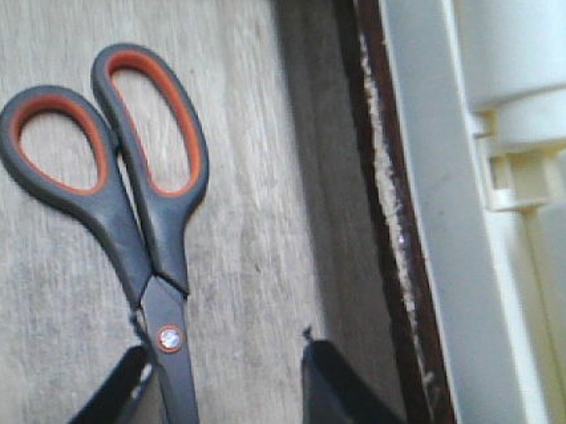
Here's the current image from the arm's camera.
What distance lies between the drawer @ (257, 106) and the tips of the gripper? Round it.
7 inches
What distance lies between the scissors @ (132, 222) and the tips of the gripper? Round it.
5 inches
